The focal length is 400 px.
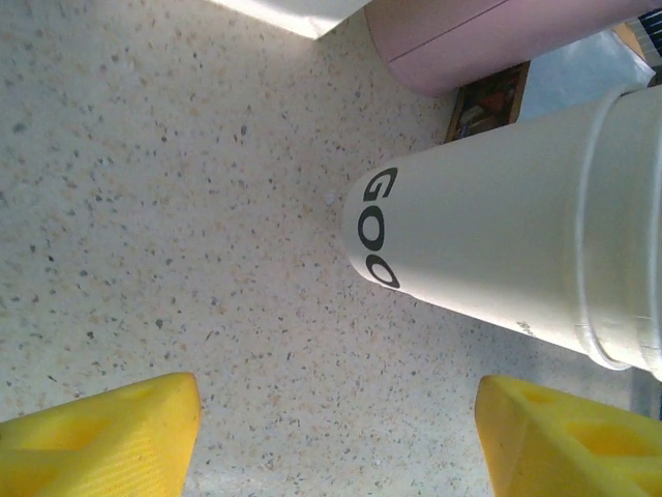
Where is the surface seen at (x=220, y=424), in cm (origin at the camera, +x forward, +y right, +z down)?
(20.2, -5.6, 8.9)

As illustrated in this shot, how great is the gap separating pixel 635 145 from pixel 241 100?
0.174 m

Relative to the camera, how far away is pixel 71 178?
16.6 centimetres

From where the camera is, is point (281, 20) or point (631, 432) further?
point (281, 20)

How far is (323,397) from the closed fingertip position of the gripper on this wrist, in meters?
0.155

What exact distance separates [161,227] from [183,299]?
36 mm

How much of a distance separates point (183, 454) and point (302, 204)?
0.531ft

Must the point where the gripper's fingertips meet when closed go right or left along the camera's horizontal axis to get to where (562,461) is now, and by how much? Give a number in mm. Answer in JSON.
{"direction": "right", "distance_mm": 33}

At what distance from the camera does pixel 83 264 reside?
16.8 centimetres

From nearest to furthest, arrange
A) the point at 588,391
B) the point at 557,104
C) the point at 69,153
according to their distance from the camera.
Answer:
the point at 69,153, the point at 557,104, the point at 588,391

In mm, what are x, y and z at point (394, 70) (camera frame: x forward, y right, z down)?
(271, 43, -119)

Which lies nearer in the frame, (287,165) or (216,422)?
(216,422)

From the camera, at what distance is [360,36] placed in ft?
0.844

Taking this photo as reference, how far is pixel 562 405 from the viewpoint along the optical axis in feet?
0.238

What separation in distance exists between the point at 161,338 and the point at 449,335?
20.9 centimetres

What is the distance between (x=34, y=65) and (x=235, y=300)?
13.1 centimetres

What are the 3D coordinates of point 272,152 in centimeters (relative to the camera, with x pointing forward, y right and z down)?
(22.1, -3.2, -5.2)

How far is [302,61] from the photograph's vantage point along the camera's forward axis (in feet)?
0.761

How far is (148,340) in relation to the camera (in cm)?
18.3

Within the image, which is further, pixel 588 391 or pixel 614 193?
pixel 588 391

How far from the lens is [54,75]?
162 mm

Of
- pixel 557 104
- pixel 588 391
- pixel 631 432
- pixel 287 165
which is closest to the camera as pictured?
pixel 631 432

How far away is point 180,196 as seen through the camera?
0.628 ft

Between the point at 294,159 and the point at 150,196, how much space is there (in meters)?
0.081

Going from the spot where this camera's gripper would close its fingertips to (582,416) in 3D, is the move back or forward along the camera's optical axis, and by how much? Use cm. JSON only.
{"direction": "back", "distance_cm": 2.4}

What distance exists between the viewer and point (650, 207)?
88mm

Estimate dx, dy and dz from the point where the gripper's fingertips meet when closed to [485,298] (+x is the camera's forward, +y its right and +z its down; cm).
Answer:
(3.9, 5.0, -1.7)
